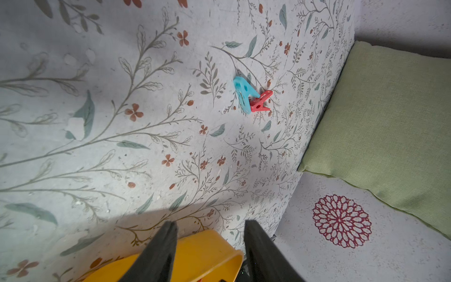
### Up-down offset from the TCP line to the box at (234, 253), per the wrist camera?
15.8cm down

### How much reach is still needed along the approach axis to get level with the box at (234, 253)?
7.4cm

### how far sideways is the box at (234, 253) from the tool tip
2.9cm to the right

